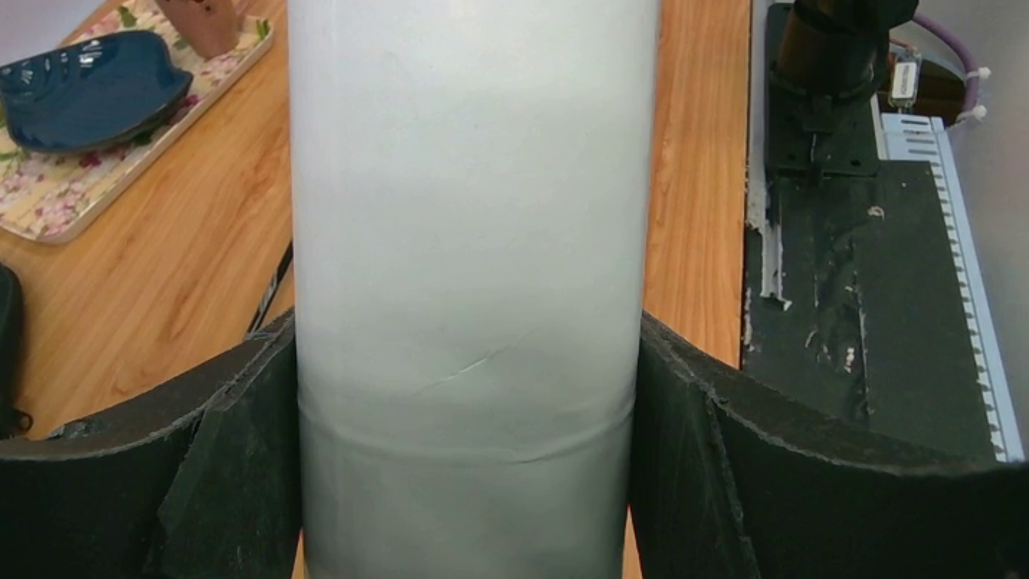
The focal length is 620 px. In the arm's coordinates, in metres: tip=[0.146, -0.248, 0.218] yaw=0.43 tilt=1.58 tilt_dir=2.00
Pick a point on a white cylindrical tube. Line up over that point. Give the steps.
White cylindrical tube: at (475, 176)
Going straight down, the gripper lands at: (470, 312)
Offset right in the image: about 0.012 m
Offset up in the image: about -0.022 m (as if seen from straight overhead; perspective puts the point's pixel above the landing spot)
Image right, in the arm's axes = (cos(yaw), sin(yaw)) = (cos(0.43), sin(0.43)) = (0.909, 0.417)
Image up, in the arm's axes = (-sin(yaw), cos(yaw)) = (-0.417, 0.909)
Move = offset right * image right + offset up * image up = 0.012 * (0.909, 0.417) + (-0.022) * (-0.417, 0.909) = (0.020, -0.015) m
Target = tip + move = (0.146, -0.248) + (0.020, -0.015) = (0.166, -0.263) m
Distance to move = sqrt(0.020^2 + (-0.015)^2) = 0.025 m
Lined up already (within 0.02 m)? 0.025 >= 0.02, so no
